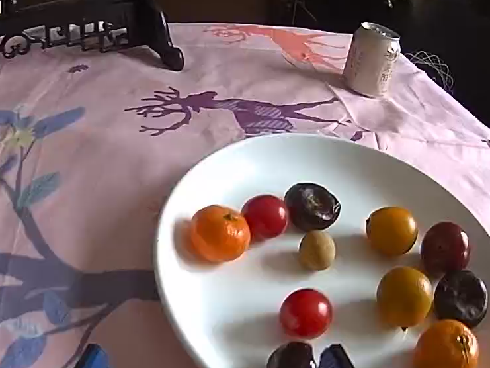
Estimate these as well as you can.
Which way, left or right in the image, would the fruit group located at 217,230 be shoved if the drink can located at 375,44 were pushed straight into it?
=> left
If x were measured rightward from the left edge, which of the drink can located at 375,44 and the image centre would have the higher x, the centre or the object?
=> the object
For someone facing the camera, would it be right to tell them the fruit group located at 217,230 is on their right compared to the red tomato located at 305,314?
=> yes
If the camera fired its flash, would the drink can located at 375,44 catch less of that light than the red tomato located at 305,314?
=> yes
